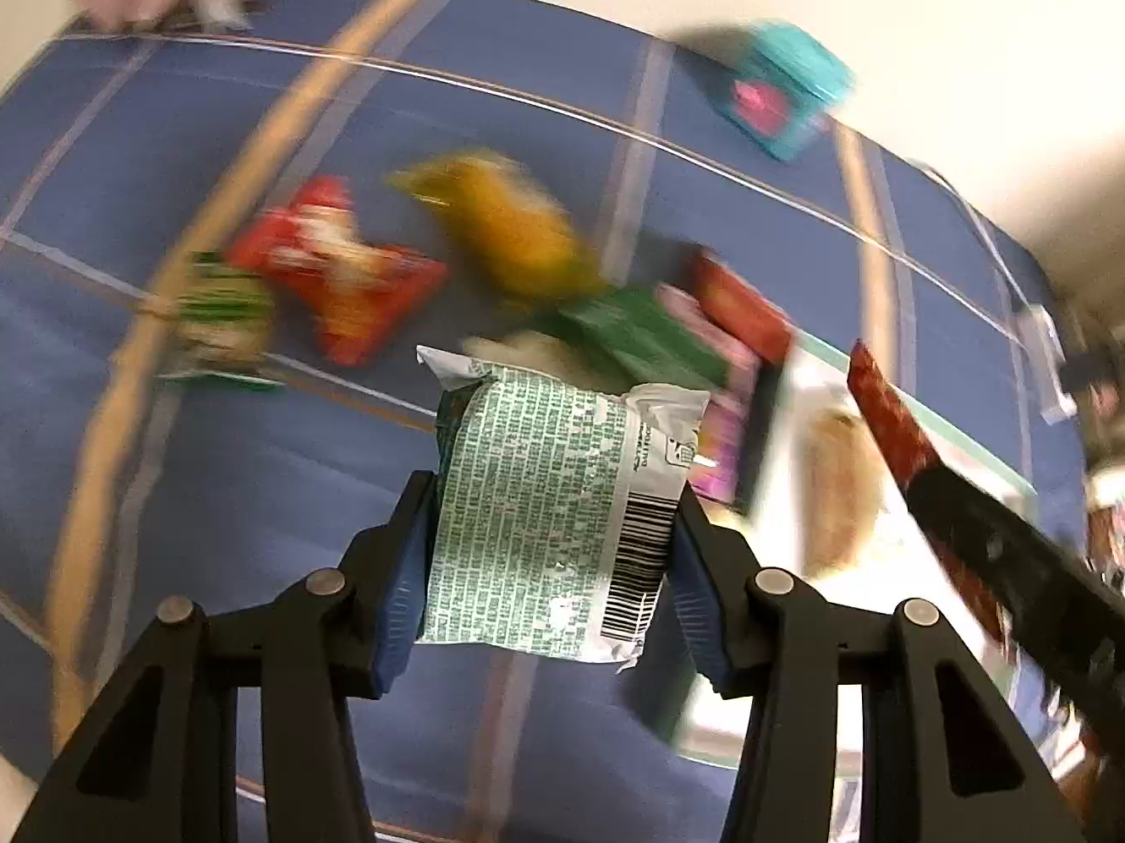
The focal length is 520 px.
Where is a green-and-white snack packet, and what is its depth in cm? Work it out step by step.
Position in the image: (555, 506)
Edges: (437, 492), (672, 519)
Apparent span = √((672 − 437)² + (519 − 492)²) = 237 px
Real span ≈ 4.7 cm
Depth = focal length × real span / apparent span = 520 × 4.7 / 237 = 10.3 cm
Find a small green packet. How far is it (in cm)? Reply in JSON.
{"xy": [225, 312], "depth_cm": 21.9}
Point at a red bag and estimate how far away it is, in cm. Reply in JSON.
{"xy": [339, 270], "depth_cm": 22.0}
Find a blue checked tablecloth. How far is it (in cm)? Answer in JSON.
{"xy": [123, 447], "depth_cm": 19.8}
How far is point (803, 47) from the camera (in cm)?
30.7
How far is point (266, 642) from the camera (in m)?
0.059
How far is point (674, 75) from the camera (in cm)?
38.2
